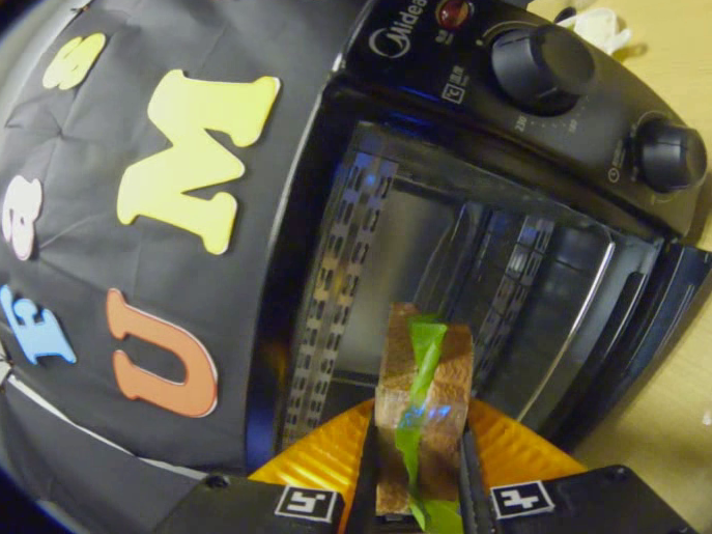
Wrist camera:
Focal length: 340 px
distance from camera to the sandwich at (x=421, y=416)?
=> approximately 0.100 meters
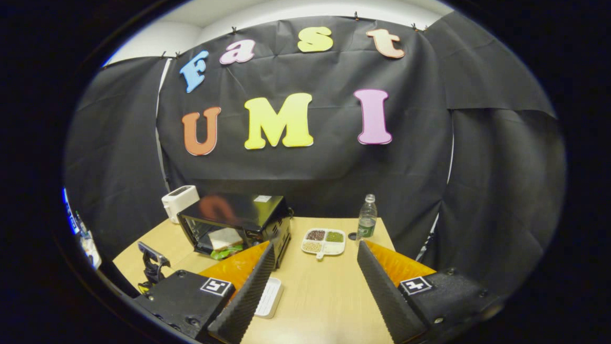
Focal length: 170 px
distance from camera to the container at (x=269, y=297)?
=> approximately 0.326 meters
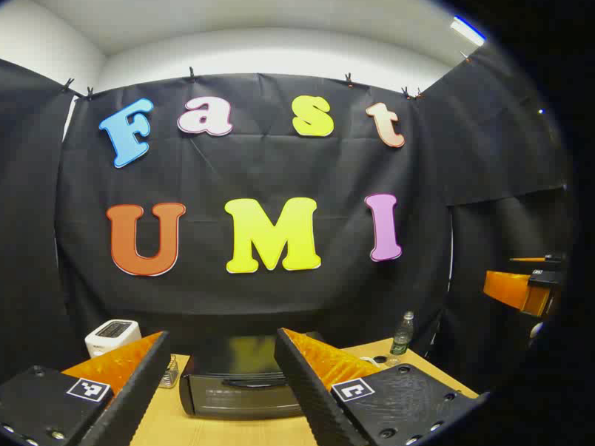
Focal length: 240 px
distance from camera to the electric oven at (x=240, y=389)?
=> approximately 0.306 meters
